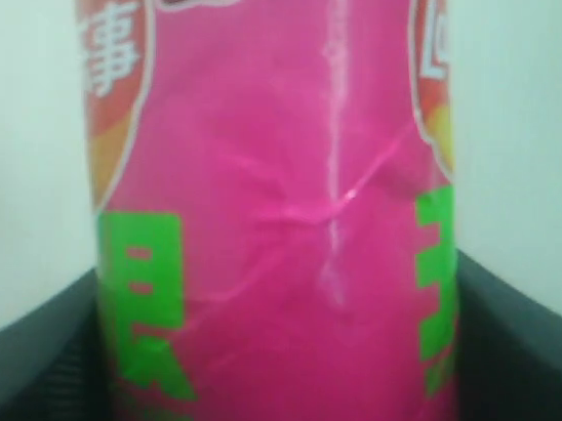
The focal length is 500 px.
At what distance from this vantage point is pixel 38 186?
0.867 ft

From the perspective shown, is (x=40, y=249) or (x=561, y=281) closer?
(x=561, y=281)

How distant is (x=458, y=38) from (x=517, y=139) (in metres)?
0.057

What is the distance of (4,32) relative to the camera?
0.896 feet

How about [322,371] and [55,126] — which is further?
[55,126]

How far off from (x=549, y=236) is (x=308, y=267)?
20.1cm

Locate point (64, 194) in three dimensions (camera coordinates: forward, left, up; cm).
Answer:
(26.2, 11.2, 0.9)

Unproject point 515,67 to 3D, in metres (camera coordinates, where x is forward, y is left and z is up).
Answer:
(0.244, -0.114, 0.070)

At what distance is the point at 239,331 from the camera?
0.246 feet

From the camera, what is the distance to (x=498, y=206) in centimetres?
23.9

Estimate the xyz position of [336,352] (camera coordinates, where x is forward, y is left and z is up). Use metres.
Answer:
(0.075, -0.008, -0.021)

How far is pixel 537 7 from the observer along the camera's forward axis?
0.806ft

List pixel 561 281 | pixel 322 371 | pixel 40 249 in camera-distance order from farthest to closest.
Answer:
pixel 40 249
pixel 561 281
pixel 322 371

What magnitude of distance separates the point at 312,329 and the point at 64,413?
3.8 cm

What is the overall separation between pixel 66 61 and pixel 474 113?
21.2 cm

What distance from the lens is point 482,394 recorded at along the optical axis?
0.086m

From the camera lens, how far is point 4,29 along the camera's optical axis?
27.3cm

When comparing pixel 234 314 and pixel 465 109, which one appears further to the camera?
pixel 465 109

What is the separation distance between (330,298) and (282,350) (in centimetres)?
1.0

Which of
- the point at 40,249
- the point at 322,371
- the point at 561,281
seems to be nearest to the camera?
the point at 322,371

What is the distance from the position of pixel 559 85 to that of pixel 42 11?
269 mm

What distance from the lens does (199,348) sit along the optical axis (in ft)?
0.250

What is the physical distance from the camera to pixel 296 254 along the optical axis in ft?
0.244
